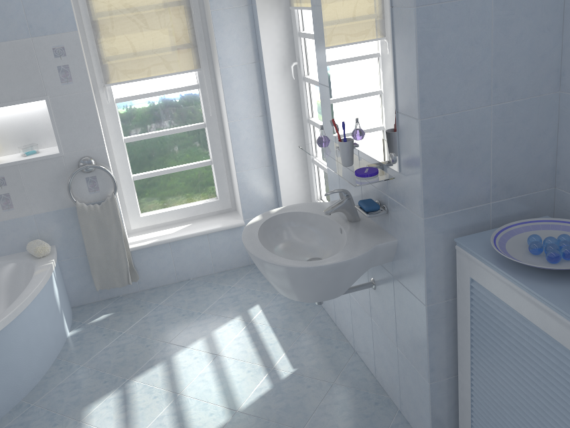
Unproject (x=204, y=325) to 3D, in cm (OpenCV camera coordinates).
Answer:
(-46, 64, 341)

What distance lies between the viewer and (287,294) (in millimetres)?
2284

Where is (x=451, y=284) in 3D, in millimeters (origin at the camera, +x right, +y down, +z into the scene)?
(582, 246, 2098)

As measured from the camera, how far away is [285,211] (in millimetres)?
2617

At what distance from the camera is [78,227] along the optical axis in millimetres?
3635

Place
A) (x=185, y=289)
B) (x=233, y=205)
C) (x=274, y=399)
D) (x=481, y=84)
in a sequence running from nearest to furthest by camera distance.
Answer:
(x=481, y=84) → (x=274, y=399) → (x=185, y=289) → (x=233, y=205)

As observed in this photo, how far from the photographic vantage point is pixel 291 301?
3.55 metres

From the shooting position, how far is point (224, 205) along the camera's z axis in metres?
4.07

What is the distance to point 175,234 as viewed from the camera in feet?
12.7

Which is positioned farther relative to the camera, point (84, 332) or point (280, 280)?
point (84, 332)

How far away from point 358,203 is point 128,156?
6.60 feet

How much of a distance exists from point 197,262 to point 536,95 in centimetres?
254

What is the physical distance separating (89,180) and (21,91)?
0.63 m

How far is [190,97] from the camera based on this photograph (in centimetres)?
378

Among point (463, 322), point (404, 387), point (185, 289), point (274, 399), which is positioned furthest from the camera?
point (185, 289)

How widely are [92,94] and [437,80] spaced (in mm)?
2257

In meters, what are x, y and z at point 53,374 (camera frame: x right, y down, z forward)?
(-1.24, 0.85, 3.13)

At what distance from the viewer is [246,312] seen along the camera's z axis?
349cm

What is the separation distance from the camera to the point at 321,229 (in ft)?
8.36

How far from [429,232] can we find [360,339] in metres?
1.06

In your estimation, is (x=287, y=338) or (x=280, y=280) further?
(x=287, y=338)

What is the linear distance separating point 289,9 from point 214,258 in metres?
1.66

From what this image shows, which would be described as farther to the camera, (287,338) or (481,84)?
(287,338)
